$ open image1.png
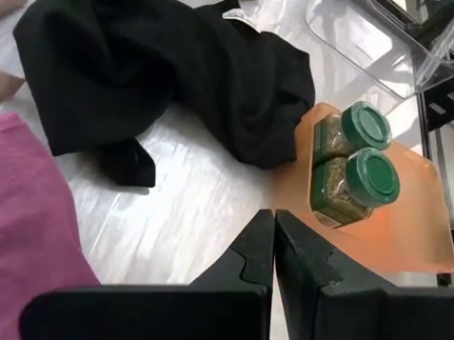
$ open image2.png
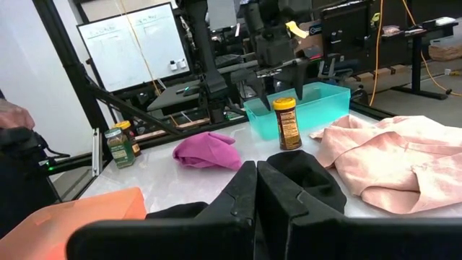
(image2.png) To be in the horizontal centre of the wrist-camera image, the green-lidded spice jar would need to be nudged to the right.
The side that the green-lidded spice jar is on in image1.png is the right.
